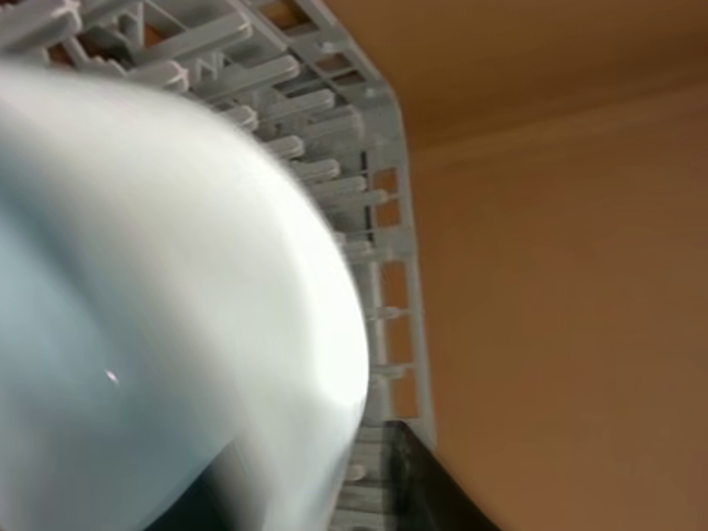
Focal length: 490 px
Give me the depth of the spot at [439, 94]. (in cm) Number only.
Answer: 52.2
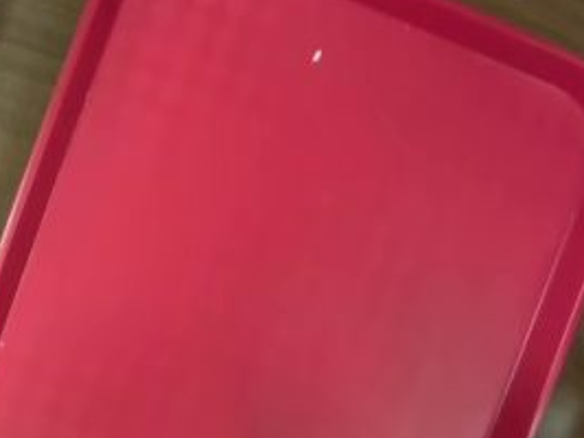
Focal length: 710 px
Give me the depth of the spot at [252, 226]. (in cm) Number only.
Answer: 37.6
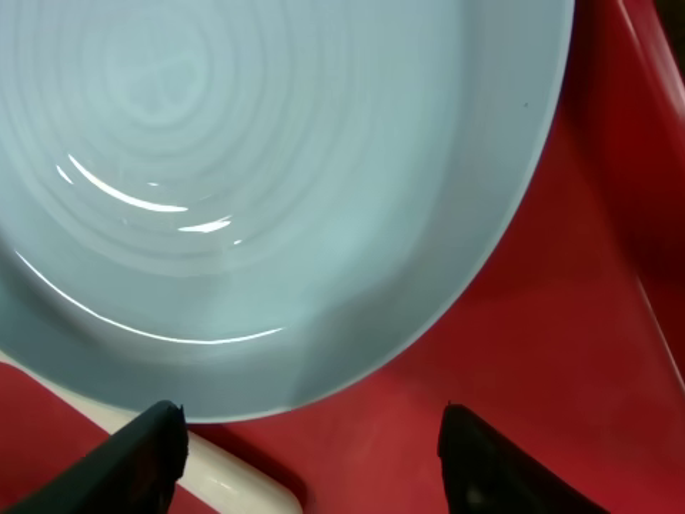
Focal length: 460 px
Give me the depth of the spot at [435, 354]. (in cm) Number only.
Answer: 12.7
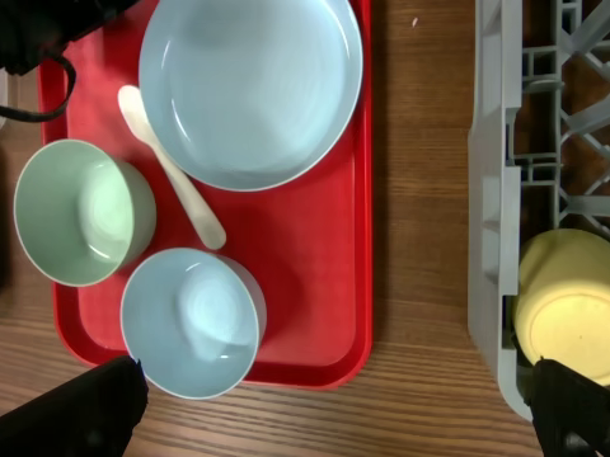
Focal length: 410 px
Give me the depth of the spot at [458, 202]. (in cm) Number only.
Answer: 30.2
